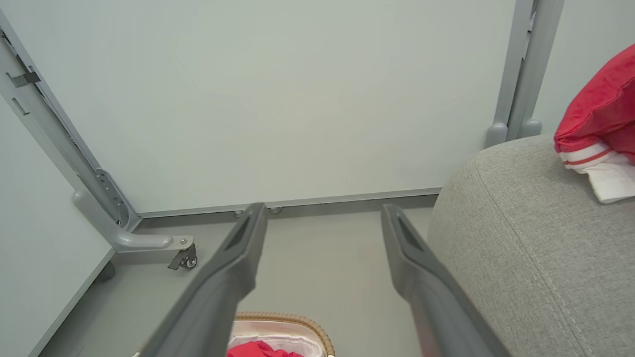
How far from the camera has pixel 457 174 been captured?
0.388 meters

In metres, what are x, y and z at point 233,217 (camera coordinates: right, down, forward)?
(-0.259, 0.119, 0.873)

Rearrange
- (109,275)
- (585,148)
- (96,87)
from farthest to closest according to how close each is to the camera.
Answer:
(109,275)
(96,87)
(585,148)

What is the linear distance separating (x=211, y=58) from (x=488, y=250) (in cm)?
56.9

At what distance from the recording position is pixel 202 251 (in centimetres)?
77.0

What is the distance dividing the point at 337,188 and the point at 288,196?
0.435ft

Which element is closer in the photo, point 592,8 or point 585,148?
point 585,148

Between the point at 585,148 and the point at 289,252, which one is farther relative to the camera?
the point at 289,252

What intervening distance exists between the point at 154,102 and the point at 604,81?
2.373ft

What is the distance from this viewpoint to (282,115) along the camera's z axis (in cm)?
63.3

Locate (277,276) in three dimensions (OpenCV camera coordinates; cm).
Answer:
(-9.3, 23.1, 66.2)

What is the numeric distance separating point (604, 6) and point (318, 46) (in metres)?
0.498

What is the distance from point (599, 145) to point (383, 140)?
0.418m

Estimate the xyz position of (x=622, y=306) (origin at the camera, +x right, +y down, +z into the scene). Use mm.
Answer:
(200, 83, 178)

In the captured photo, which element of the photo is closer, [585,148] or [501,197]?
[585,148]

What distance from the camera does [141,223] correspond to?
901 mm

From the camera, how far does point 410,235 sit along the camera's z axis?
9.2 centimetres

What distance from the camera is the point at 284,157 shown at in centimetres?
69.2

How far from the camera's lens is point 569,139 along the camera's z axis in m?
0.254

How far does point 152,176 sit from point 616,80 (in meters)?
0.854

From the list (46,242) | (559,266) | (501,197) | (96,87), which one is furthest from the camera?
(96,87)

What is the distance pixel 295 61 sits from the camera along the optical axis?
568 millimetres

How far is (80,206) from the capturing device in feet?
2.058
